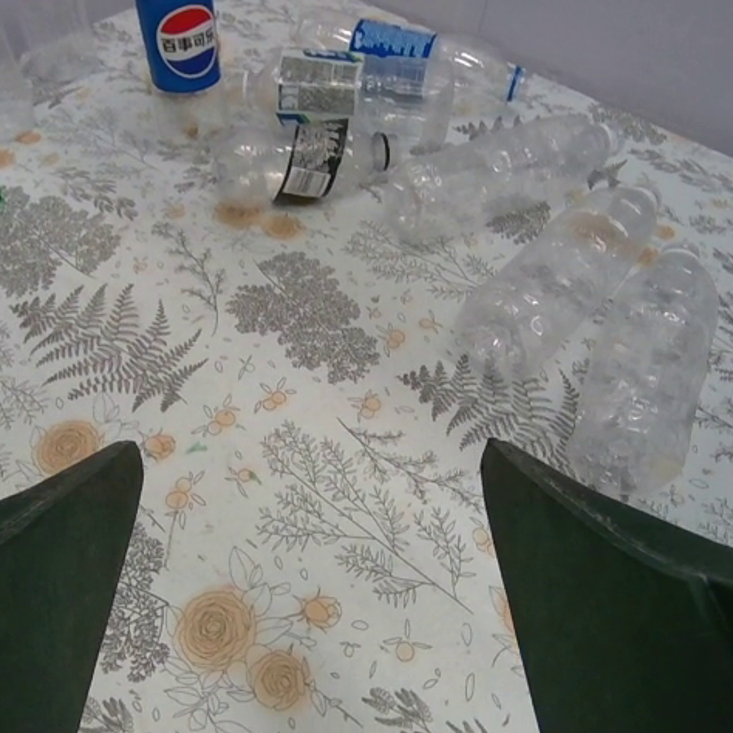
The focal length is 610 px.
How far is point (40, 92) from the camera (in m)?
0.616
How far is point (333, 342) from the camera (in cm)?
42.3
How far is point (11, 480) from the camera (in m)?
0.363
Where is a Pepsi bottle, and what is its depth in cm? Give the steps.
Pixel: (180, 31)
Edge pixels: (150, 73), (218, 63)
Span in pixels = √((218 - 150)² + (73 - 63)²) = 69 px
Physical span ≈ 5.6 cm
Depth = focal length × physical span / span in pixels = 610 × 5.6 / 69 = 49.5 cm
